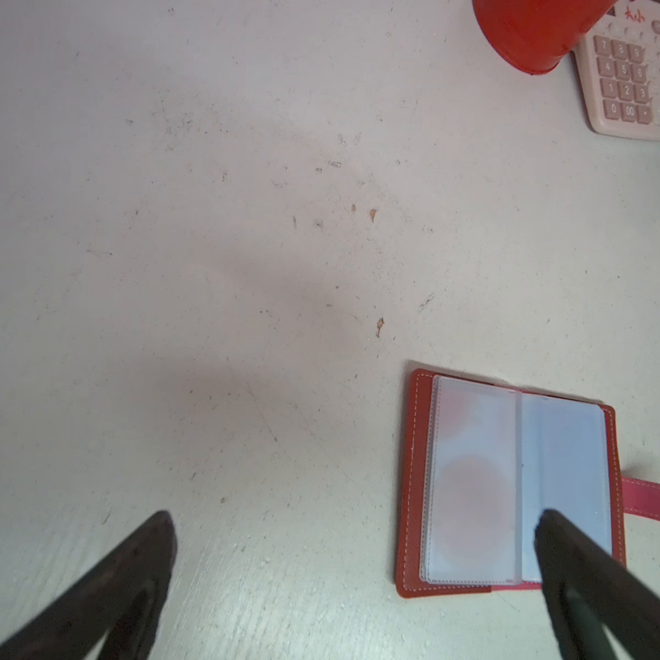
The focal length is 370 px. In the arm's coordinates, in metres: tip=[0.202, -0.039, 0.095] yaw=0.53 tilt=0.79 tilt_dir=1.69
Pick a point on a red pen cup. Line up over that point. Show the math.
Red pen cup: pixel (533, 31)
Spot straight below the gripper: (281, 486)
Error right in the image ≈ 0.166 m
Error up in the image ≈ 0.286 m
Image right, in the arm's axes = (cos(yaw), sin(yaw)) = (cos(0.53), sin(0.53)) = (0.863, 0.506)
Image up, in the arm's axes = (-sin(yaw), cos(yaw)) = (-0.506, 0.863)
Move = error right × image right + error up × image up = 0.166 × (0.863, 0.506) + 0.286 × (-0.506, 0.863) = (-0.001, 0.331) m
Target = tip + move = (0.202, -0.039) + (-0.001, 0.331) = (0.201, 0.292) m
Distance to move = √((-0.001)² + 0.331²) = 0.331 m
Lined up before moving (within 0.02 m)? 0.331 ≥ 0.02, so no
